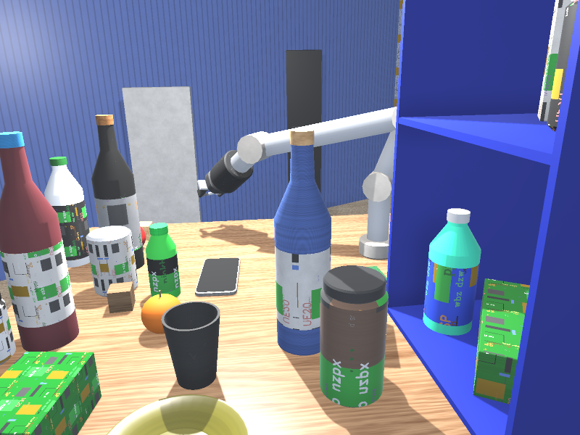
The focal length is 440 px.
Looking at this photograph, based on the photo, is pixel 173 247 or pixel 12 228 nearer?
pixel 12 228

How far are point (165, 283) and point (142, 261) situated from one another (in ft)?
0.568

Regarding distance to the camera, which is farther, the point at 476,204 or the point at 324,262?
the point at 476,204

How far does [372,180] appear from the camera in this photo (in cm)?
86.8

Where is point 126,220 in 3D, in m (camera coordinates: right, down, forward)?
(-0.313, 0.005, 0.845)

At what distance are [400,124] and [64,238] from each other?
67.9 centimetres

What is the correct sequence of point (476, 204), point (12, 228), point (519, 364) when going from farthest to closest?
1. point (476, 204)
2. point (12, 228)
3. point (519, 364)

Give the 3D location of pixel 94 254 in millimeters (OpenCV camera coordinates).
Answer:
(-331, 63, 747)

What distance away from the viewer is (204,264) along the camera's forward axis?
882 mm

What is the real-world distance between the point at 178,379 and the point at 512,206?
1.794 ft

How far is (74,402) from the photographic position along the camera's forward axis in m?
0.470

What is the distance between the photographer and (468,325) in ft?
2.079

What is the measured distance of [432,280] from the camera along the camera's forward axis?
0.628m

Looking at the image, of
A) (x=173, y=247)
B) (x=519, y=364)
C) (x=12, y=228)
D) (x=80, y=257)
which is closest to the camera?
(x=519, y=364)

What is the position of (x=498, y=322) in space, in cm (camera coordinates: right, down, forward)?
(26.1, 13.1, 55.1)

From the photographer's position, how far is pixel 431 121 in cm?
55.8

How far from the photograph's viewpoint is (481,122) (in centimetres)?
53.3

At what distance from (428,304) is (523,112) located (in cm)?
31.0

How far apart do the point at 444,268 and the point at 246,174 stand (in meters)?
0.500

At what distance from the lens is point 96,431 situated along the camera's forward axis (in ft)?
1.579

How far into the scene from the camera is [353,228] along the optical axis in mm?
1095

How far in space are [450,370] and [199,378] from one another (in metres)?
0.313

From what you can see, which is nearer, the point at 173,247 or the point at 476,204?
the point at 476,204
